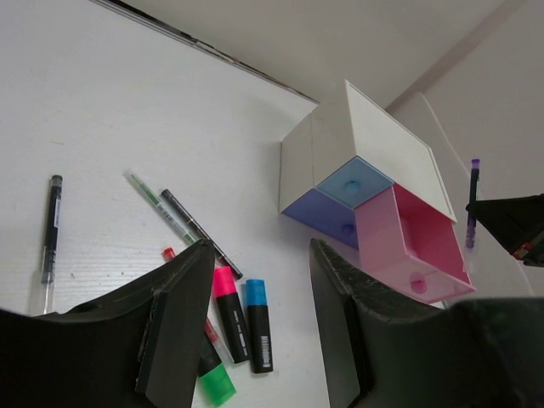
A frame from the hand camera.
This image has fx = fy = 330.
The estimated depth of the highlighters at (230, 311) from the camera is 0.37 m.
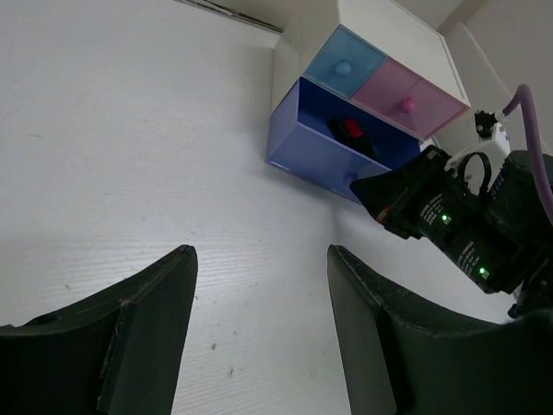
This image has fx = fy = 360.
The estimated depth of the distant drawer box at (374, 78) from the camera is 0.46 m.
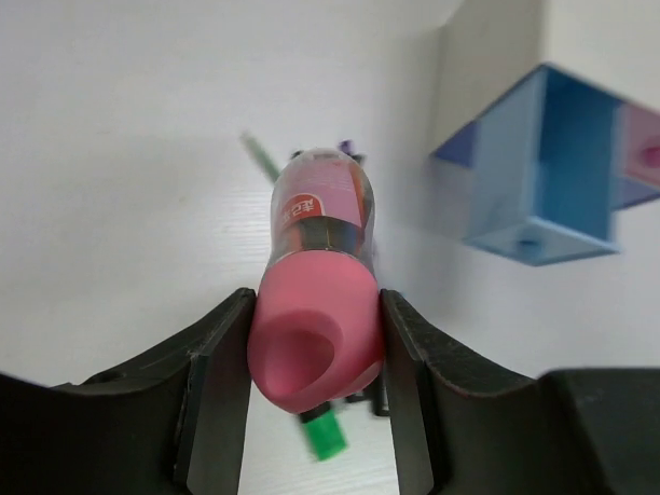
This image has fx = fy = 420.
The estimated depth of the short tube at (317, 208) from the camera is 0.17 m.
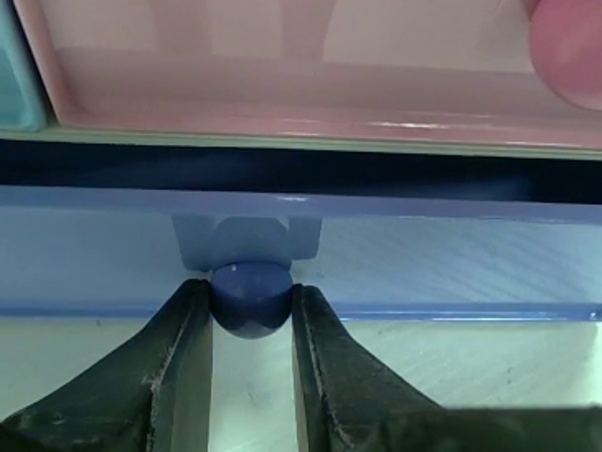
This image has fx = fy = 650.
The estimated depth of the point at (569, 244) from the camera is 0.14 m.
